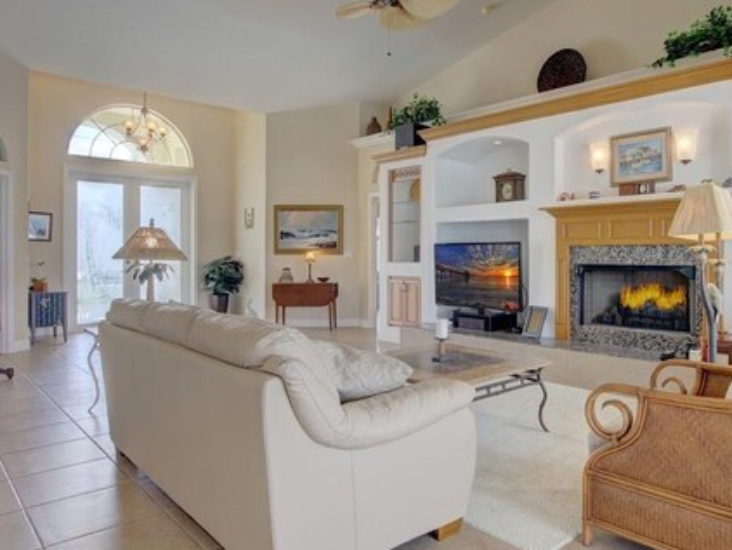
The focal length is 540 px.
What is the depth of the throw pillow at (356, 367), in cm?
210.2
